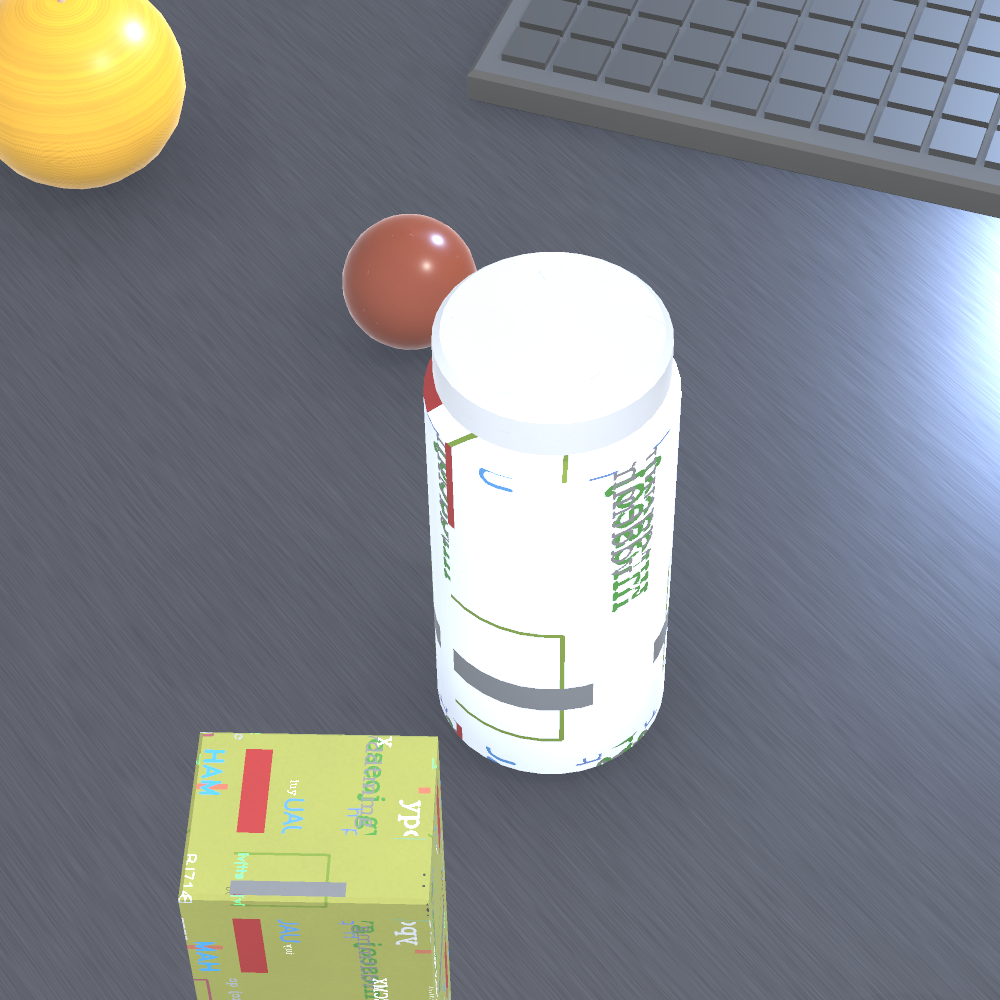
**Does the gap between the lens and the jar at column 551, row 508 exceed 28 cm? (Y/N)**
Y

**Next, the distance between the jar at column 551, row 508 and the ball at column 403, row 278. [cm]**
18.8

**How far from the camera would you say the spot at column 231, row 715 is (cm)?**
73.3

